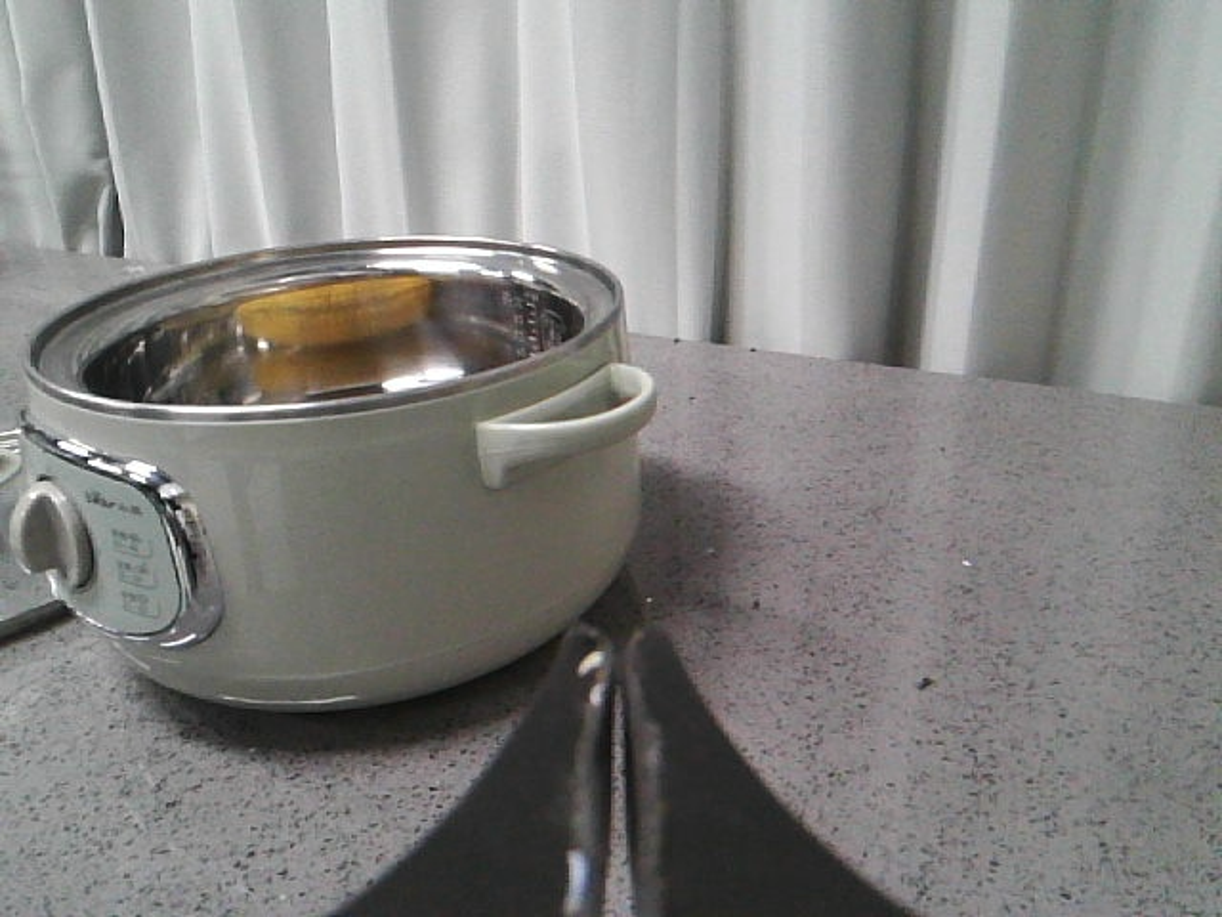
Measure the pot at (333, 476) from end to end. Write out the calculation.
Actual size ≈ 22.2 cm
Edge pixels: (20, 497), (636, 454)
Size in pixels = √((636 - 20)² + (497 - 454)²) = 617 px
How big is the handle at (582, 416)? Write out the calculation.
Actual size ≈ 6.6 cm
Edge pixels: (482, 462), (654, 385)
Size in pixels = √((654 - 482)² + (462 - 385)²) = 188 px
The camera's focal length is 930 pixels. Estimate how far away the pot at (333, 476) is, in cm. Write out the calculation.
Depth = focal length · actual size / size in pixels = 930 · 22.2 / 617 = 33.5 cm
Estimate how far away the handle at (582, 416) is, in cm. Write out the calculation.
Depth = focal length · actual size / size in pixels = 930 · 6.6 / 188 = 32.6 cm
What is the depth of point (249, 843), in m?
0.31
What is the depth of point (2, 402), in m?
0.66
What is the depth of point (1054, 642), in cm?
39.0
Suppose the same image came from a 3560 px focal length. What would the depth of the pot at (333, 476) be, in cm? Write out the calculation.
Depth = focal length · actual size / size in pixels = 3560 · 22.2 / 617 = 128.1 cm
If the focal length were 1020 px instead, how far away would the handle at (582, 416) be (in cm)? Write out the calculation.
Depth = focal length · actual size / size in pixels = 1020 · 6.6 / 188 = 35.8 cm
